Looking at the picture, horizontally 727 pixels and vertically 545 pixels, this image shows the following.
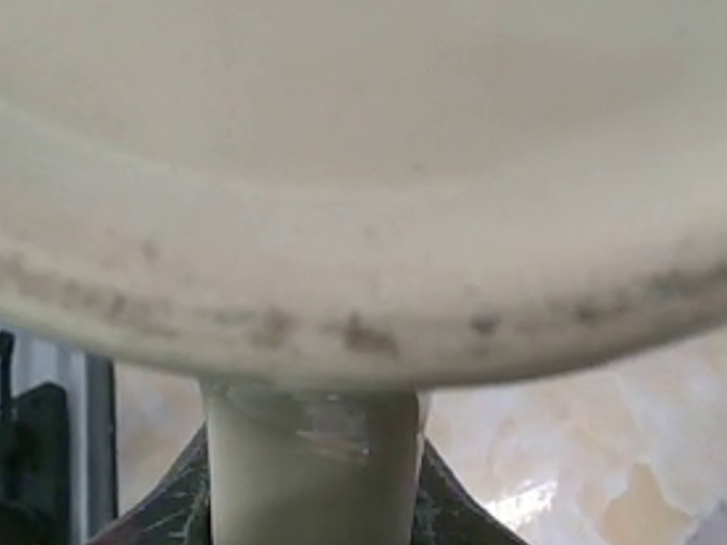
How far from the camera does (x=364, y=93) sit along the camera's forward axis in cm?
7.5

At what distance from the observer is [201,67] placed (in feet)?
0.248

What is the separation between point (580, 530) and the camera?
0.378m

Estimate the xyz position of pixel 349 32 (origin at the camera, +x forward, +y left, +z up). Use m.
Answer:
(0.076, 0.001, 0.018)

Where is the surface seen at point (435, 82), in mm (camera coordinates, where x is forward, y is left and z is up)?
(75, -5, 14)

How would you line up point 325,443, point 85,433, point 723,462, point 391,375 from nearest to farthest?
point 391,375
point 325,443
point 723,462
point 85,433

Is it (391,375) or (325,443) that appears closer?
(391,375)

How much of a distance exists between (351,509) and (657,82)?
0.163 ft

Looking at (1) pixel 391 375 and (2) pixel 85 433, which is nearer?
(1) pixel 391 375

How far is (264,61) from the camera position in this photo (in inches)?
2.98

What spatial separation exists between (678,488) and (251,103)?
328 millimetres

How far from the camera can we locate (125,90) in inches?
2.96

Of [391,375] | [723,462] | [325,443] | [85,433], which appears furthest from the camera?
[85,433]

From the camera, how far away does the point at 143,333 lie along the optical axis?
6.7 cm

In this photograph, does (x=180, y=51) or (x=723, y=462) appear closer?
(x=180, y=51)

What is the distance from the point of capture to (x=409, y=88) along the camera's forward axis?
0.247 ft

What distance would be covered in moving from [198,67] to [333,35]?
0.033 feet

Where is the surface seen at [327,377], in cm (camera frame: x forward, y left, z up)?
(6.8, 0.2, -0.7)

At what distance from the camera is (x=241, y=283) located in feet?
0.222

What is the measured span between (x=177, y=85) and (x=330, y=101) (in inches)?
0.44

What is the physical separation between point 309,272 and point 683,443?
33.3 centimetres

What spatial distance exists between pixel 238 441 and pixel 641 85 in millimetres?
48

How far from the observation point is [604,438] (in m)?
0.390
